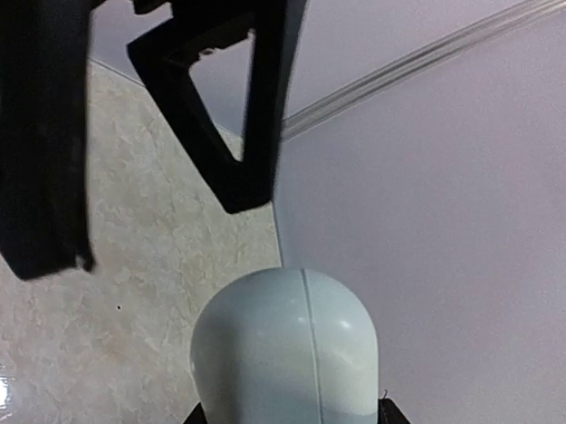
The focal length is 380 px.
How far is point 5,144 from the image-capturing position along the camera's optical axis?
4.3 centimetres

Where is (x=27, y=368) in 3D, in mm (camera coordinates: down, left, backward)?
(145, 242, -282)

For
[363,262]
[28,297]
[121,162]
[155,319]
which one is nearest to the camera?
[28,297]

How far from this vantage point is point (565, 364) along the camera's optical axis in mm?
401

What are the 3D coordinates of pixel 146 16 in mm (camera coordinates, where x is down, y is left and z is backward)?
(-287, 200, -484)

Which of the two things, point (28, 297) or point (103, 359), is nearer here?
point (28, 297)

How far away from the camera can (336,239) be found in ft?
2.216

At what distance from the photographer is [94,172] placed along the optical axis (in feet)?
1.428

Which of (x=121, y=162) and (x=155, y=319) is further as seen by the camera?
(x=121, y=162)

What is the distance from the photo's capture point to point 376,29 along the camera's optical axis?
1.932 ft

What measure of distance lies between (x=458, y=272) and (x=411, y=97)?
1.082 ft

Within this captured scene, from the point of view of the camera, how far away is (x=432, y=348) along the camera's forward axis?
0.525m

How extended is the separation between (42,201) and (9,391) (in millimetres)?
346

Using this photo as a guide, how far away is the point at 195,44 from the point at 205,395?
105 mm

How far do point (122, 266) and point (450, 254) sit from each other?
468 millimetres

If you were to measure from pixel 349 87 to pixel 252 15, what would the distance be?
654mm

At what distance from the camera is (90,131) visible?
450mm

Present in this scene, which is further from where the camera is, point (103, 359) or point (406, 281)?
point (406, 281)

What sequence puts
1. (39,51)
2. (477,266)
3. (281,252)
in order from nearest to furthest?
1. (39,51)
2. (477,266)
3. (281,252)

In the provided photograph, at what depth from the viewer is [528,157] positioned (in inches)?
20.00

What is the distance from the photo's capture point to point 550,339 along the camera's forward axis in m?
0.424

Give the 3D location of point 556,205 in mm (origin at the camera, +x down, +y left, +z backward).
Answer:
(-12, -406, -466)

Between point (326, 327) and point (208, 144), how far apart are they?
0.230 ft
